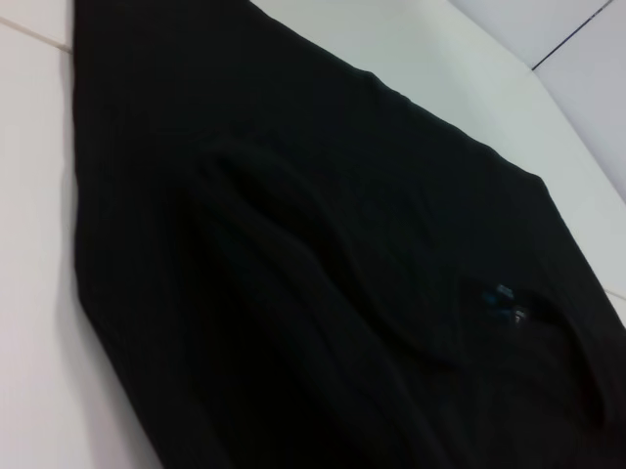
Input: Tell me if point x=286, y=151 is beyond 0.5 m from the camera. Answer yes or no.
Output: No.
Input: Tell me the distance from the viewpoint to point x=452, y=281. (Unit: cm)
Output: 38.1 cm.
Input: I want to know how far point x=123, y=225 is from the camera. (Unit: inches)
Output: 9.0 in.
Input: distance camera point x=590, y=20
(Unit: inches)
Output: 40.8 in.
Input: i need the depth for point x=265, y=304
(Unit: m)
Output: 0.243 m.
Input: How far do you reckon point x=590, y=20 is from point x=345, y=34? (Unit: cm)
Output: 70.1 cm.
